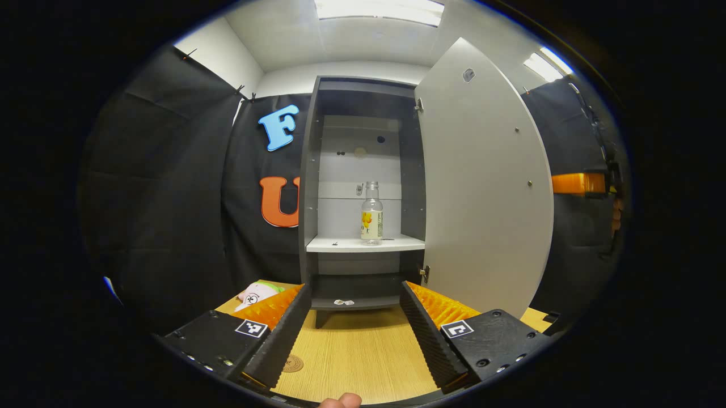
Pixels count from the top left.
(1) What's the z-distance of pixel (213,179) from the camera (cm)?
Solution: That's 73 cm.
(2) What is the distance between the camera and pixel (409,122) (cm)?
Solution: About 61 cm from the camera.
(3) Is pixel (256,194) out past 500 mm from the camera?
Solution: Yes
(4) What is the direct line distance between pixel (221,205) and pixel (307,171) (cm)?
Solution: Around 75 cm, point to point.
